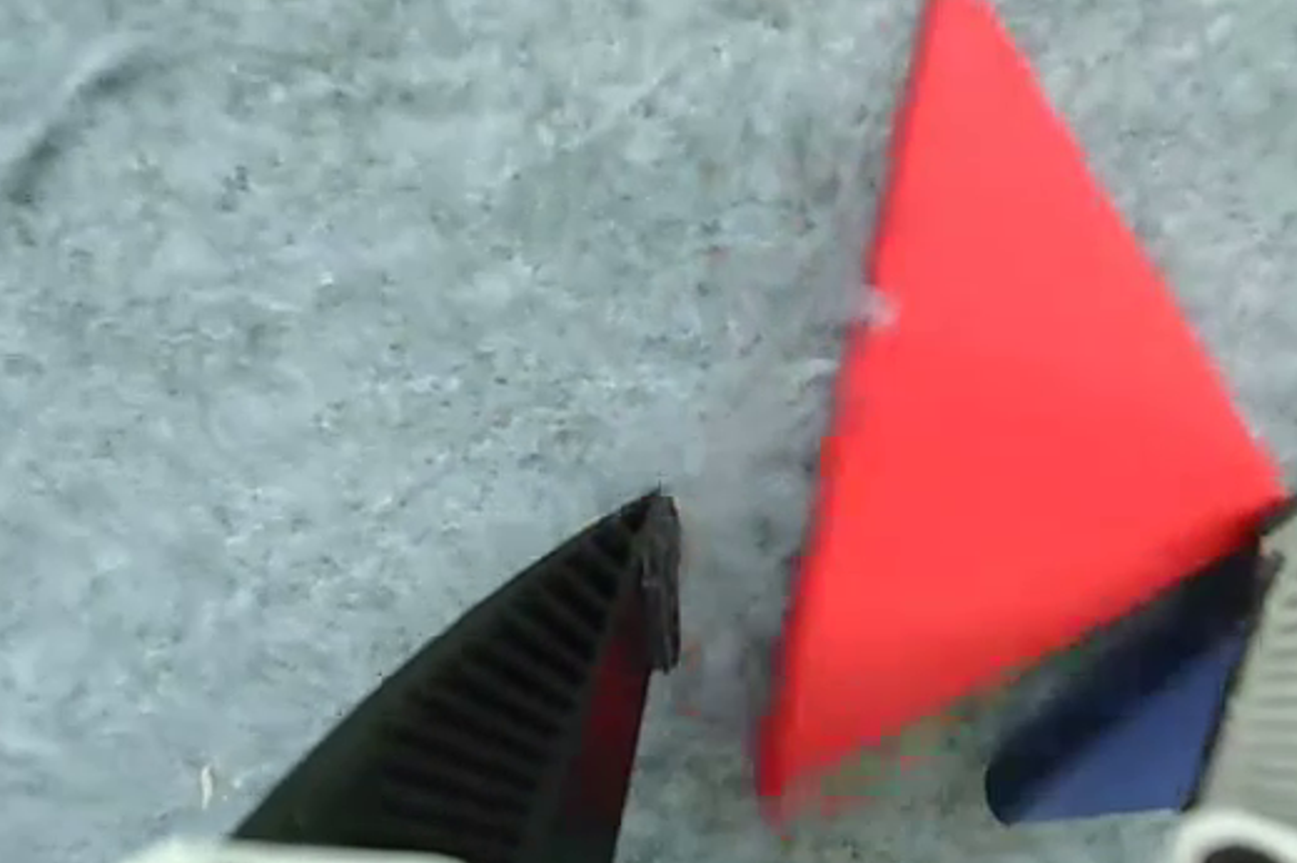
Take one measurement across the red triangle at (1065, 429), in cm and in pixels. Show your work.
Physical size ≈ 4.7 cm
Edges: (841, 380), (1275, 476)
Apparent size = √((1275 − 841)² + (476 − 380)²) = 444 px
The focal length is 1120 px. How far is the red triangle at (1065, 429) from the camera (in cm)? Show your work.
Distance from the camera = focal length × physical size / apparent size = 1120 × 4.7 / 444 = 11.9 cm
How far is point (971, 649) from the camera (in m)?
0.124
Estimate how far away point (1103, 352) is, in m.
0.110
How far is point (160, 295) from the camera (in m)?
0.112
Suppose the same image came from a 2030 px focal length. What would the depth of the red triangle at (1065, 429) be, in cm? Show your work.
Distance from the camera = focal length × physical size / apparent size = 2030 × 4.7 / 444 = 21.5 cm
